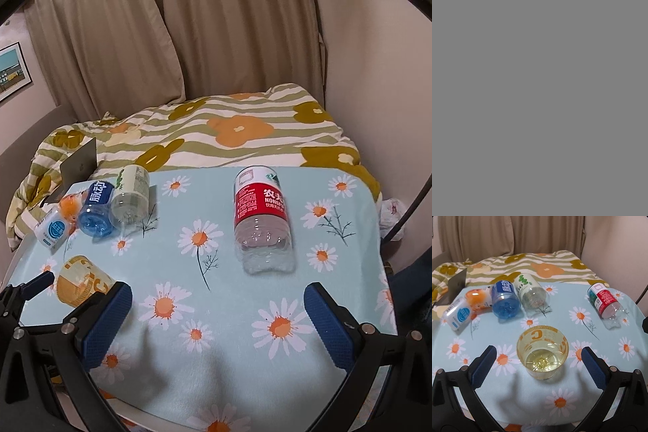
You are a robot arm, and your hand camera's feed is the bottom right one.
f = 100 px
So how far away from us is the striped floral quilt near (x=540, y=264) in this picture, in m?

approximately 0.842 m

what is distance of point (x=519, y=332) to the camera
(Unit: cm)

approximately 21.6 cm

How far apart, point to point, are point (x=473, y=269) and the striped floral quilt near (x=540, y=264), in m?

approximately 0.707 m

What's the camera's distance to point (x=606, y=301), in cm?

approximately 21.1 cm

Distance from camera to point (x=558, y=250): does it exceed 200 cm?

no

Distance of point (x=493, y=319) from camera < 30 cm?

yes

